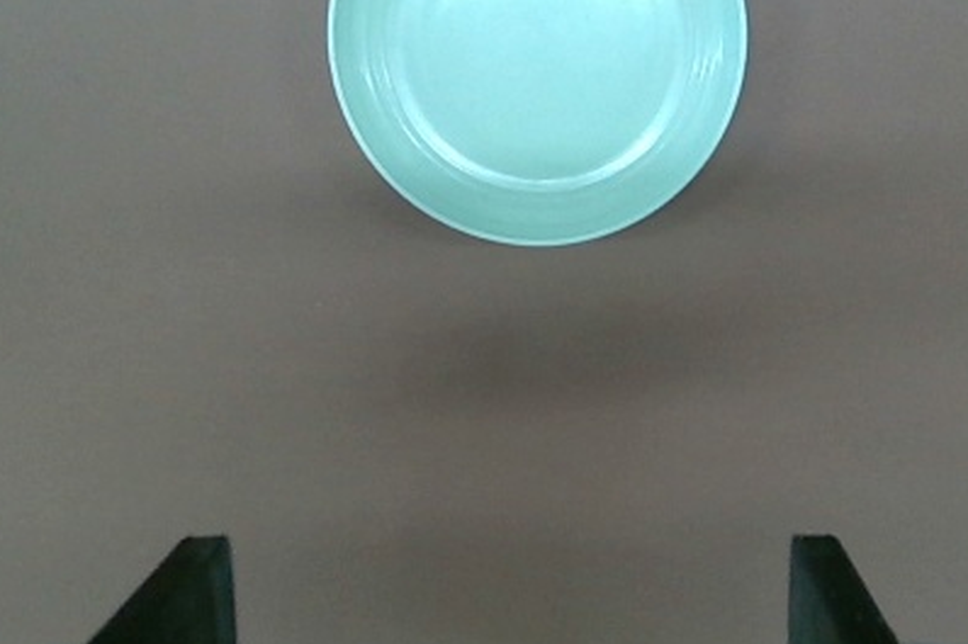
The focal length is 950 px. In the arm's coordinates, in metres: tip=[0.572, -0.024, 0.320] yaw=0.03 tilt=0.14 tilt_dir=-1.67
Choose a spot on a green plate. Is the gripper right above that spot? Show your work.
Green plate: at (536, 6)
Where the gripper would land: (564, 180)
Error right in the image: about -0.011 m
Error up in the image: about 0.085 m
Image right, in the arm's axes = (cos(yaw), sin(yaw)) = (cos(0.03), sin(0.03)) = (1.000, 0.030)
Image up, in the arm's axes = (-sin(yaw), cos(yaw)) = (-0.030, 1.000)
Move = error right * image right + error up * image up = -0.011 * (1.000, 0.030) + 0.085 * (-0.030, 1.000) = (-0.014, 0.085) m
New position = tip + move = (0.572, -0.024) + (-0.014, 0.085) = (0.558, 0.061) m
Distance to move = sqrt((-0.014)^2 + 0.085^2) = 0.086 m
Lined up (within 0.02 m)? 0.086 >= 0.02, so no
